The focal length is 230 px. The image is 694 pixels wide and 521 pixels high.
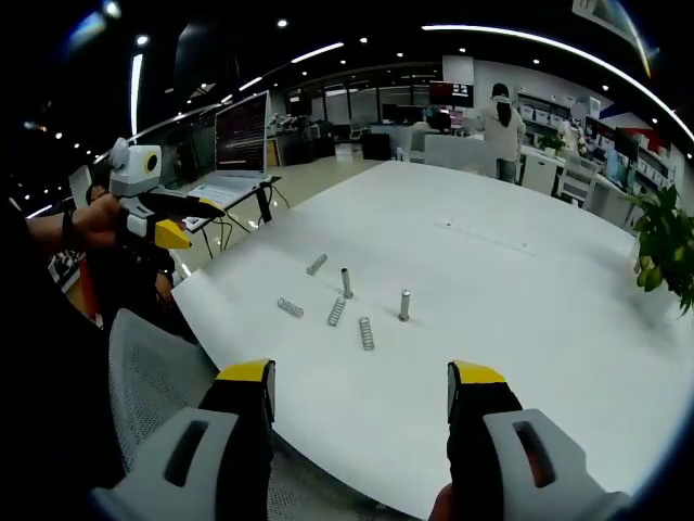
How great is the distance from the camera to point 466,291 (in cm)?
38.2

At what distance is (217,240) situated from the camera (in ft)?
7.691

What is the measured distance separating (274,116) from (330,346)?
5.888m

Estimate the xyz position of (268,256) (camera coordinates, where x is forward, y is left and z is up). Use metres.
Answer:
(0.525, 0.211, 0.021)

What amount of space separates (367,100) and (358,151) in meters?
1.493

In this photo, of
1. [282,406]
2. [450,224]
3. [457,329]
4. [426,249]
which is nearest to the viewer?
[282,406]

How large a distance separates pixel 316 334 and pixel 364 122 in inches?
230.10

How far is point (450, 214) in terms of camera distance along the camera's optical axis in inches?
24.53

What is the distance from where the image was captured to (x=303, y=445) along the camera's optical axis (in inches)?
8.12

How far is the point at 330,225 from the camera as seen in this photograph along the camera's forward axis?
618 mm

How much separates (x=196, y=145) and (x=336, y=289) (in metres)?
6.168

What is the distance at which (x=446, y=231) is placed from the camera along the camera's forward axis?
547mm

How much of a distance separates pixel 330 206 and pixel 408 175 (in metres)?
0.447

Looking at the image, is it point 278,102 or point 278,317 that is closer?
point 278,317

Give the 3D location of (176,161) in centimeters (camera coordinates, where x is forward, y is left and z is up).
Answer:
(386.8, 437.3, 253.4)

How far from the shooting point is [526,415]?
4.8 centimetres

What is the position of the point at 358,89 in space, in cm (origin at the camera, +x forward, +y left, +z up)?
(451.5, -6.3, 439.6)

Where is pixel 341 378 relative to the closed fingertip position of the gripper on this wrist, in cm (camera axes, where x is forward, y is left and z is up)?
(15.5, 2.4, -8.9)

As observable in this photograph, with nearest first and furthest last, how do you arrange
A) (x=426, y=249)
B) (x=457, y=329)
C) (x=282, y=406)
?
(x=282, y=406) → (x=457, y=329) → (x=426, y=249)

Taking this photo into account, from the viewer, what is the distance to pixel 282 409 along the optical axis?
0.245m

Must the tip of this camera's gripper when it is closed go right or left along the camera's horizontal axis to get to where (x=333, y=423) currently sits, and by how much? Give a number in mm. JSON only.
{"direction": "left", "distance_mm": 31}

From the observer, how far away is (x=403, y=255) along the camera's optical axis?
48.4 centimetres

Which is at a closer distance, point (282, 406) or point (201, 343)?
point (282, 406)

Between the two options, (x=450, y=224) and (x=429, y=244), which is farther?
(x=450, y=224)

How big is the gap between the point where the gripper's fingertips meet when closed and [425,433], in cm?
17.7

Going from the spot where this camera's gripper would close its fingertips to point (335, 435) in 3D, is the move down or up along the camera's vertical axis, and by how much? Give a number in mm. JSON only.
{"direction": "down", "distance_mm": 140}

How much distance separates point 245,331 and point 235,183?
0.440 meters
